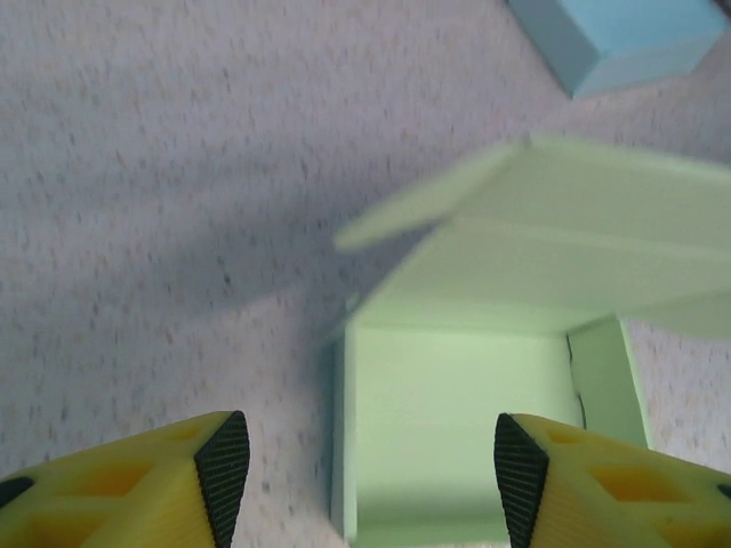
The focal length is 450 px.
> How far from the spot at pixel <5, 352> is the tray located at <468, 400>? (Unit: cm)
23 centimeters
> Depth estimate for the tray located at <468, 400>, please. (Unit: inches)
10 inches
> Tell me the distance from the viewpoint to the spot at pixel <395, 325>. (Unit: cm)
24 centimeters
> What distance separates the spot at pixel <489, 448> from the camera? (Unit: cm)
24 centimeters
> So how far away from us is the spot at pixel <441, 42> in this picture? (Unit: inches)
14 inches
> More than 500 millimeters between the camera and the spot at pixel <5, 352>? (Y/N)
N
